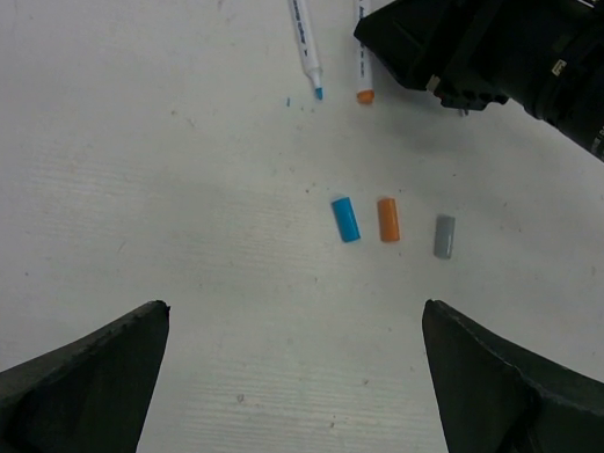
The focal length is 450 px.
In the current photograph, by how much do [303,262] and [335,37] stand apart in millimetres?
168

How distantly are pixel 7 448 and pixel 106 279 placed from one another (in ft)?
0.72

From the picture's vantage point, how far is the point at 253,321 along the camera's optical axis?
0.30 metres

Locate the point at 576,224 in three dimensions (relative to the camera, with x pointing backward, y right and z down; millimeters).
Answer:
(-367, 232, -2)

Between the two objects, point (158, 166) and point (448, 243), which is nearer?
point (158, 166)

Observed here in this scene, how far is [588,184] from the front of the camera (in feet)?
1.23

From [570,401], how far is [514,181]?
322 mm

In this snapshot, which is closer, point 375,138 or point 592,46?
point 592,46

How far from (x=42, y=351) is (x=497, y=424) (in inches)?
10.39

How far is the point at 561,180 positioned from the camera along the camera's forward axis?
368mm

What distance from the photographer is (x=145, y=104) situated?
0.976 ft

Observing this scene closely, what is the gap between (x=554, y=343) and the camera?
0.35 m

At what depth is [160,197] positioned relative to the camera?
0.960 feet

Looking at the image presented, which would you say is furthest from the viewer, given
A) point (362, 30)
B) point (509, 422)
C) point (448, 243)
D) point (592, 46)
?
point (448, 243)

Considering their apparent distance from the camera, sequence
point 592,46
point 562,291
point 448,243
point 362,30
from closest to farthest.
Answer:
point 592,46 < point 362,30 < point 448,243 < point 562,291

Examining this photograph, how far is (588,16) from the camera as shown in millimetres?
209

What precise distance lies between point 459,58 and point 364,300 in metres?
0.17

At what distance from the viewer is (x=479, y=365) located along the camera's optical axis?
0.10 metres

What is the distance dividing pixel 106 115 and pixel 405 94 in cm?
21.1

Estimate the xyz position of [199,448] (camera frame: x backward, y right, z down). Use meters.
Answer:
(-0.280, -0.063, 0.138)

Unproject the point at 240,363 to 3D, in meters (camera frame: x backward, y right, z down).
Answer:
(-0.292, -0.039, 0.088)

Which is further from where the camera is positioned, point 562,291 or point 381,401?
point 562,291

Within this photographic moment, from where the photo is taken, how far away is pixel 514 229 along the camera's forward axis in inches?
13.85
